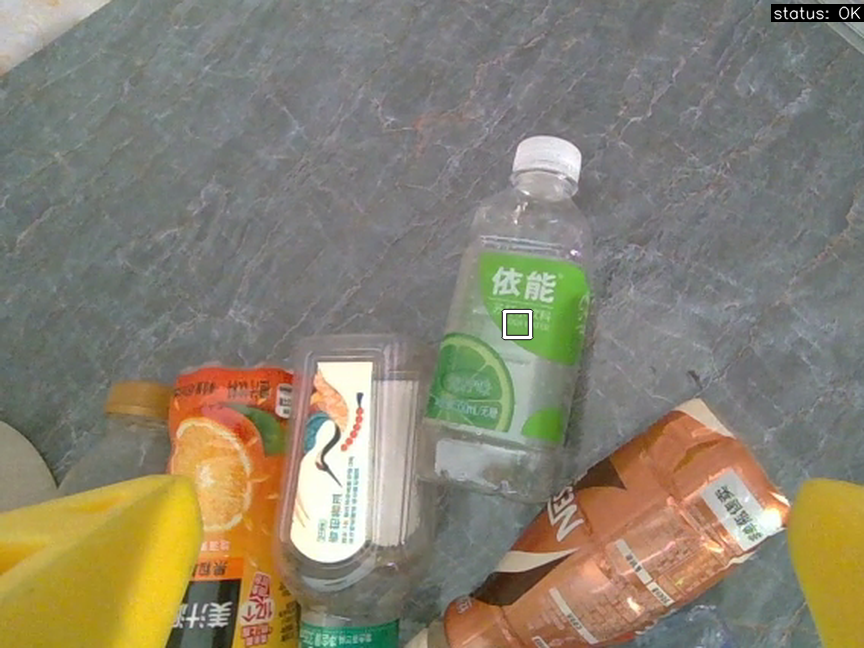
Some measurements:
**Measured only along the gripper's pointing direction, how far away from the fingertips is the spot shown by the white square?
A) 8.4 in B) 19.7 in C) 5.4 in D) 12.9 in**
C

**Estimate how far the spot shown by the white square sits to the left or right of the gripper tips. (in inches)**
right: 0.4 in

